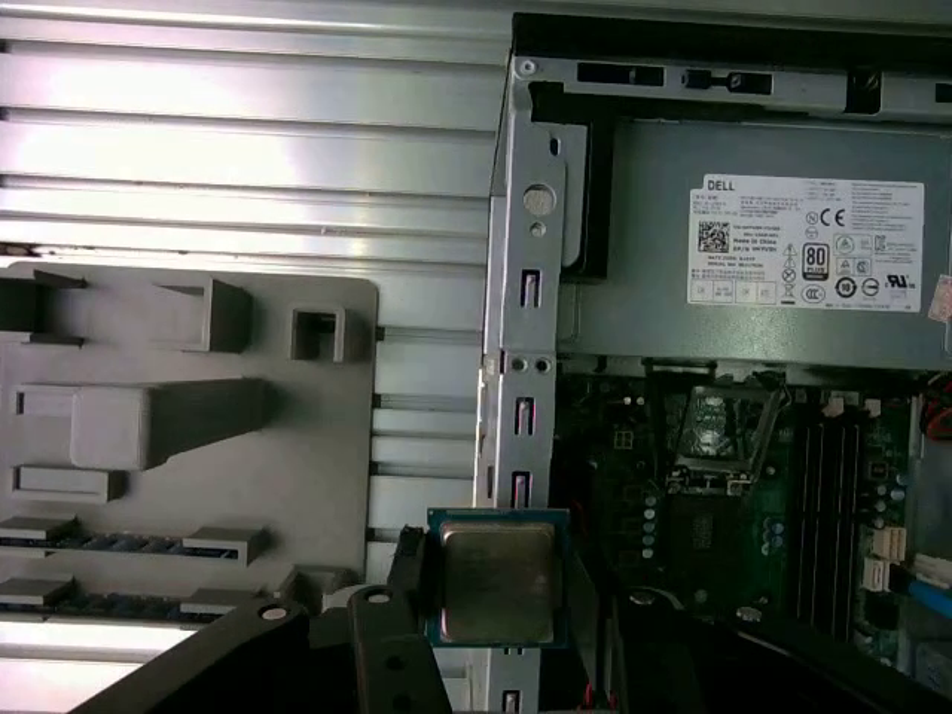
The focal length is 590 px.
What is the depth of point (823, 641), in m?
0.100
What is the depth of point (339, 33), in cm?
34.5
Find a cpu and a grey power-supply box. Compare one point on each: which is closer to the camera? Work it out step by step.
Cpu: at (499, 577), depth ≈ 15.3 cm
Grey power-supply box: at (774, 253), depth ≈ 19.1 cm
Depths: 15.3 < 19.1
Answer: cpu
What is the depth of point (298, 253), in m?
0.347
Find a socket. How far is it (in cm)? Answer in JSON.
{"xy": [725, 432], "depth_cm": 32.4}
